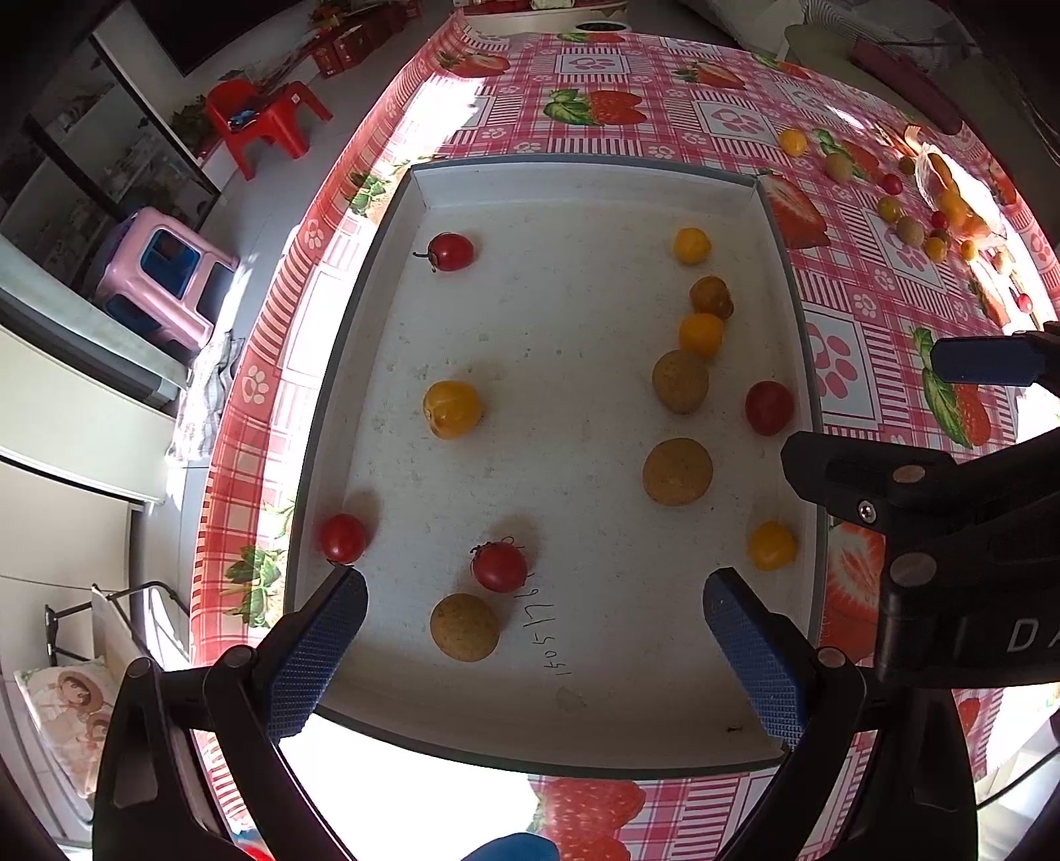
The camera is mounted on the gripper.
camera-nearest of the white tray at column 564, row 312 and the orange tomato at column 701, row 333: The orange tomato.
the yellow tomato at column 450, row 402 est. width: 23 millimetres.
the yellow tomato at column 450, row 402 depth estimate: 161 millimetres.
